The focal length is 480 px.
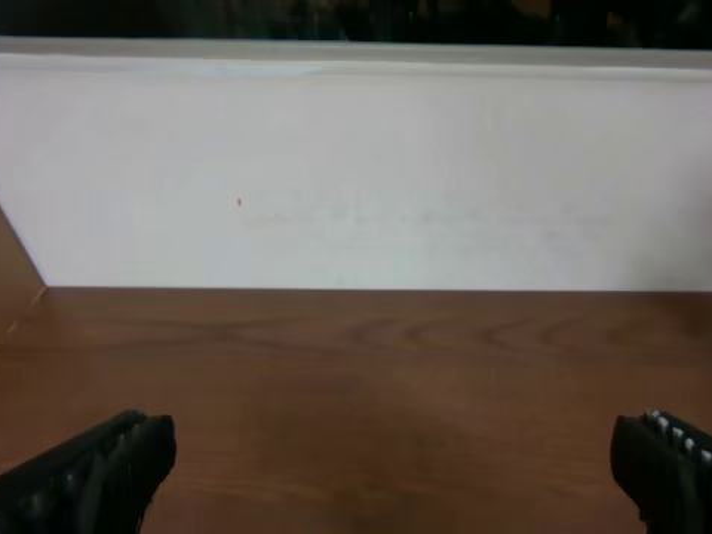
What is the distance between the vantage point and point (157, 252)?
0.80 meters

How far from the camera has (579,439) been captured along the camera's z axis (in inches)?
23.08

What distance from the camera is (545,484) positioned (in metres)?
0.55

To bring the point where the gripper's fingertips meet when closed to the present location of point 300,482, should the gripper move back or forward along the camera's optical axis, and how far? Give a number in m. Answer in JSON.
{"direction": "forward", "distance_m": 0.472}

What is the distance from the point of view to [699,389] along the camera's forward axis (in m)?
0.63

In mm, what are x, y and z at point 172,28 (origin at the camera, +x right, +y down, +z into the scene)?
(-227, -297, 618)

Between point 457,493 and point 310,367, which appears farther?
point 310,367

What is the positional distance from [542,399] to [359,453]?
256mm

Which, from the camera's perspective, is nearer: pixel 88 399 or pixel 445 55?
pixel 445 55

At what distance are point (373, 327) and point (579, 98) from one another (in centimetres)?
43.4

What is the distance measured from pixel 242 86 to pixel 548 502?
61.9 centimetres

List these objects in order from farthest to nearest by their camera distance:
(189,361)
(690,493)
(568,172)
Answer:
(189,361) → (568,172) → (690,493)

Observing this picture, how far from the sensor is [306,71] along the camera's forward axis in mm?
601

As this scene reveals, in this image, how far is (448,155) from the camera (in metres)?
0.66

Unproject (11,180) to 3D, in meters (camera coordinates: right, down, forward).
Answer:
(-0.492, -0.125, 0.729)

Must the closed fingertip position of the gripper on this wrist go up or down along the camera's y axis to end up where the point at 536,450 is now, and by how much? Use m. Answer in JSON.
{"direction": "down", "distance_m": 0.194}

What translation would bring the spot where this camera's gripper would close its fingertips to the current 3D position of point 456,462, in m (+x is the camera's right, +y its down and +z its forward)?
(0.115, 0.202, 0.479)

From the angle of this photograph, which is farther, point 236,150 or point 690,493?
point 236,150

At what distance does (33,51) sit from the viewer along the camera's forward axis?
62.1cm

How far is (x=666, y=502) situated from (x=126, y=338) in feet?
2.59

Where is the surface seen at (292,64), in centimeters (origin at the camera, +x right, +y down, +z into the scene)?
(-7.6, -24.8, 59.7)

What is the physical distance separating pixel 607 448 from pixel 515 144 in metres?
0.41

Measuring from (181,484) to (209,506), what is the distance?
0.05m

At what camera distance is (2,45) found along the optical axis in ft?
2.07

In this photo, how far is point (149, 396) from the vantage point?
673 mm

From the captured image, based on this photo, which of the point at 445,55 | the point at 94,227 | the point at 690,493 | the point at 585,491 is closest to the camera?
the point at 690,493

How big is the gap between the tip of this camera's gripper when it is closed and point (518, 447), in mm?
561
